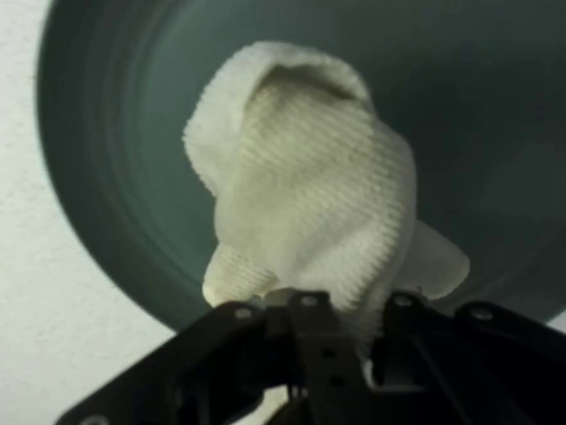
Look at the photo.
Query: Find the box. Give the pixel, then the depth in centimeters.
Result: Not in frame
